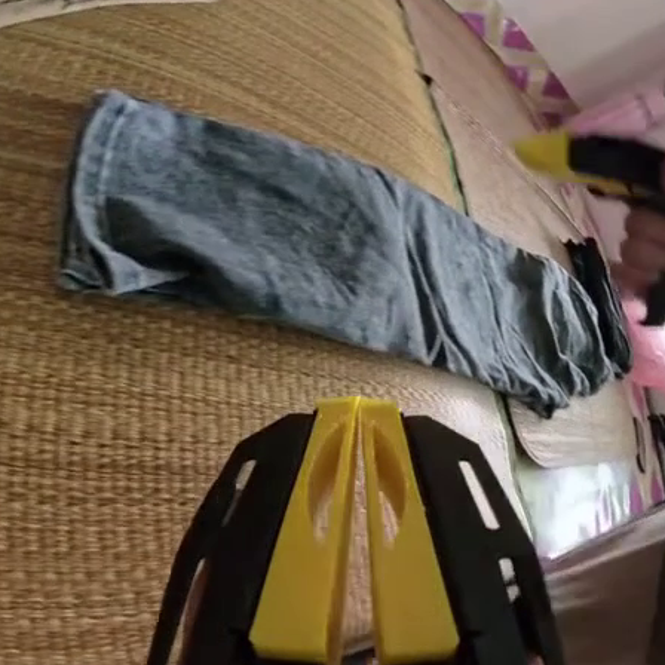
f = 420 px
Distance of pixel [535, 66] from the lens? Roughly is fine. About 226 cm
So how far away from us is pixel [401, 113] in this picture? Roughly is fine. About 75 cm
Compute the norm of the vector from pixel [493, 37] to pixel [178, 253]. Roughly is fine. About 270 cm
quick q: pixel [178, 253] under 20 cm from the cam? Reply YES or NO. NO
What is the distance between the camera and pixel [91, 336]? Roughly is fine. About 28 cm
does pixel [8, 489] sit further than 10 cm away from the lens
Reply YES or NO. YES
